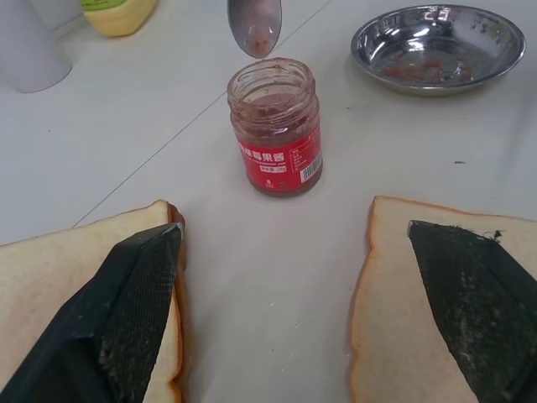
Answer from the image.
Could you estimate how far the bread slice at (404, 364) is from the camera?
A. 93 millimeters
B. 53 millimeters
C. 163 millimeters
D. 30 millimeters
C
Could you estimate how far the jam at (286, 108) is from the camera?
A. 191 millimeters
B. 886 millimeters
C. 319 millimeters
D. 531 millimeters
A
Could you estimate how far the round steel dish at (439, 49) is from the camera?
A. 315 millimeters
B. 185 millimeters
A
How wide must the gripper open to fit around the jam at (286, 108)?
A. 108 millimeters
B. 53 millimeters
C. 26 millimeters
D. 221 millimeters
B
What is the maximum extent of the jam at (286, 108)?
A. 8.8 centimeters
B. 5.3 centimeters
A
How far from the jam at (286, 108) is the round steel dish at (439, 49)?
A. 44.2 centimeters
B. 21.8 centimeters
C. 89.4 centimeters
B
